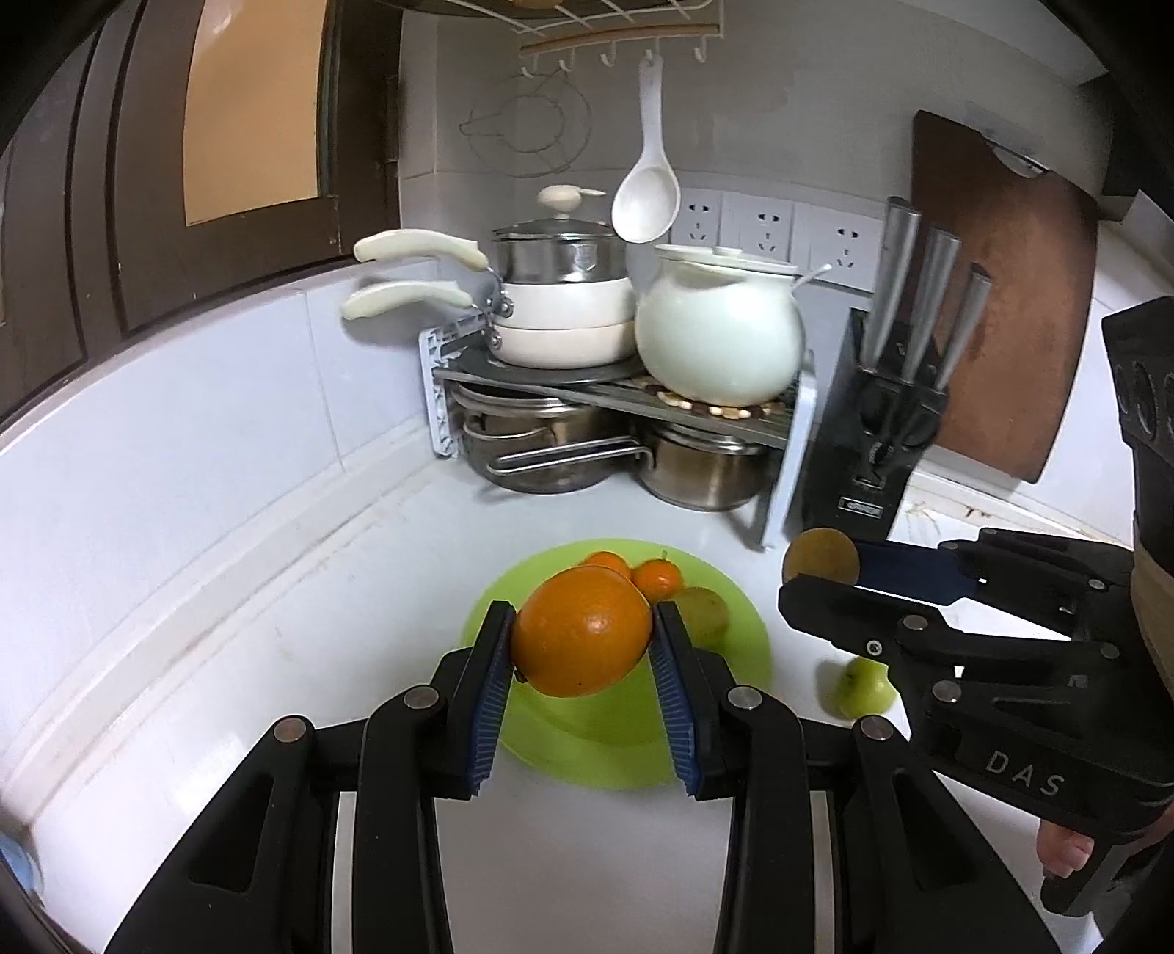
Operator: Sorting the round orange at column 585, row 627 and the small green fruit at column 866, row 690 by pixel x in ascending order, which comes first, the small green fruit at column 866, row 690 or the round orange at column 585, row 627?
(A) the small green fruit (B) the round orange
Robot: (B) the round orange
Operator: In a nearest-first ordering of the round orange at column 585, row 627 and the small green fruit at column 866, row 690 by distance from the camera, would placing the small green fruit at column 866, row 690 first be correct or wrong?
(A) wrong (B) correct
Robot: (A) wrong
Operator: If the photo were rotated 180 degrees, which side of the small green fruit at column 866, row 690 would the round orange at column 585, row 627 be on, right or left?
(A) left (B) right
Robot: (B) right
